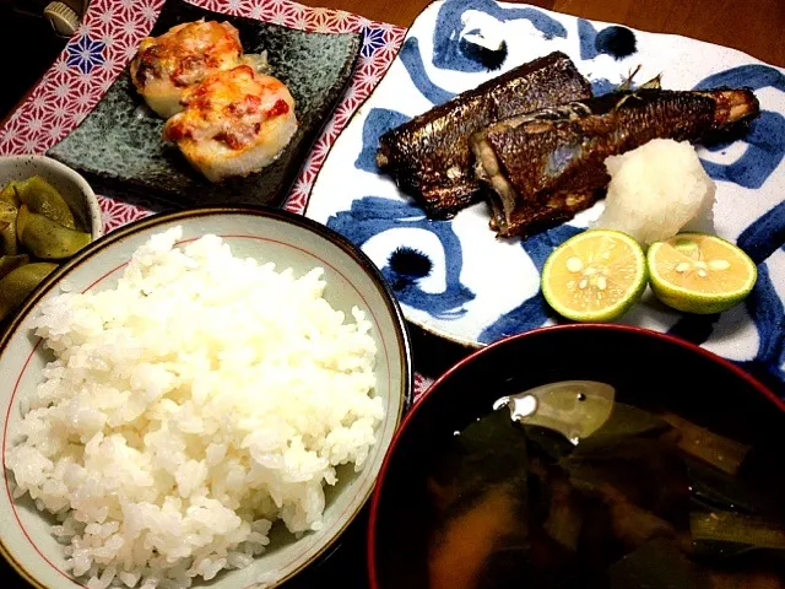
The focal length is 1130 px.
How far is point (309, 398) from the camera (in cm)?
36.6
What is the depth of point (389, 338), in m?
0.377
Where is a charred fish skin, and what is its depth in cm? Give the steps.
Location: (583, 142)
Endpoints: (487, 184), (747, 88)
Apparent size = sqrt((747 - 487)^2 + (184 - 88)^2) = 277 px
True size ≈ 11.5 cm
Depth = focal length * true size / apparent size = 1130 * 11.5 / 277 = 46.9 cm
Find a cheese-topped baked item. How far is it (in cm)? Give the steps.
Location: (233, 123)
Endpoints: (178, 145), (293, 98)
Apparent size = sqrt((293 - 178)^2 + (145 - 98)^2) = 124 px
True size ≈ 5.6 cm
Depth = focal length * true size / apparent size = 1130 * 5.6 / 124 = 51.0 cm
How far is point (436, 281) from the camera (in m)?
0.444
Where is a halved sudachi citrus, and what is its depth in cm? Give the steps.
Location: (700, 273)
Endpoints: (648, 264), (756, 280)
Apparent size = sqrt((756 - 648)^2 + (280 - 264)^2) = 109 px
True size ≈ 4.1 cm
Depth = focal length * true size / apparent size = 1130 * 4.1 / 109 = 42.5 cm
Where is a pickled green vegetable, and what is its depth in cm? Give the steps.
Location: (50, 238)
Endpoints: (17, 230), (82, 247)
Apparent size = sqrt((82 - 17)^2 + (247 - 230)^2) = 67 px
True size ≈ 2.7 cm
Depth = focal length * true size / apparent size = 1130 * 2.7 / 67 = 45.5 cm
